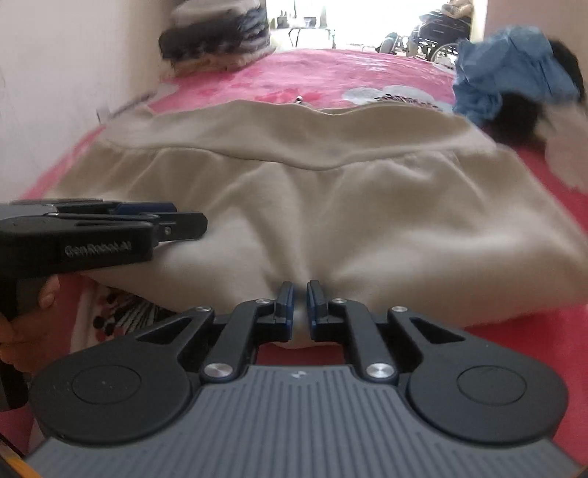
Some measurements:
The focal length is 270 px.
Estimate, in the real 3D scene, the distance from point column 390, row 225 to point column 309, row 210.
0.055 metres.

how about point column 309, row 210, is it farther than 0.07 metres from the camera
Yes.

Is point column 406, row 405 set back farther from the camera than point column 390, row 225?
No.

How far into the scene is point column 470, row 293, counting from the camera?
0.118 metres.

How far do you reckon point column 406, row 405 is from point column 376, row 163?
0.165 metres.

